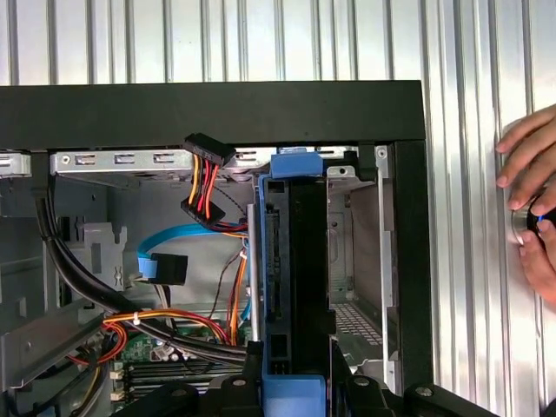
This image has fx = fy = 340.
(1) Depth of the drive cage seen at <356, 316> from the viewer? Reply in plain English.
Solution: The image puts the drive cage seen at <356, 316> at a depth of 29.9 cm.
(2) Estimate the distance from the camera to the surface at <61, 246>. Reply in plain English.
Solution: The estimated depth of the surface at <61, 246> from the camera is 22.6 cm.
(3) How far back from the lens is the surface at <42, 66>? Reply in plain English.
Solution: In camera coordinates, the surface at <42, 66> has a depth of 36.1 cm.
